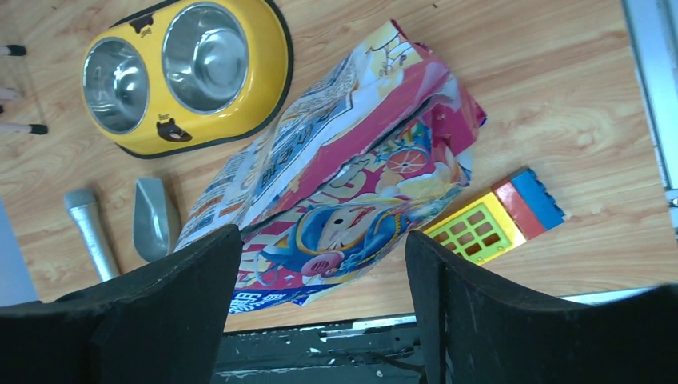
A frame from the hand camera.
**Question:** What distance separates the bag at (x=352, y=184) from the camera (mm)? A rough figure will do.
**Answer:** Roughly 183 millimeters from the viewpoint.

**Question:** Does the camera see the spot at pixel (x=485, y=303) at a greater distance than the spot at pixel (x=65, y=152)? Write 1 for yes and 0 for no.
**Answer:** 0

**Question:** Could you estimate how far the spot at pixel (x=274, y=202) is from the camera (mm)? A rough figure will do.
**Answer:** Depth: 169 millimeters.

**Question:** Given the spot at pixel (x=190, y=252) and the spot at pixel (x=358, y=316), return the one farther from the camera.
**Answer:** The spot at pixel (x=358, y=316) is deeper.

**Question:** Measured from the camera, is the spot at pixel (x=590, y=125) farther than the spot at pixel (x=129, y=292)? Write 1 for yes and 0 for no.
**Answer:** 1

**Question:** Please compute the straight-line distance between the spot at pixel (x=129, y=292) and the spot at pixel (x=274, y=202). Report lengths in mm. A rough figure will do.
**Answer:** They're about 94 millimeters apart.

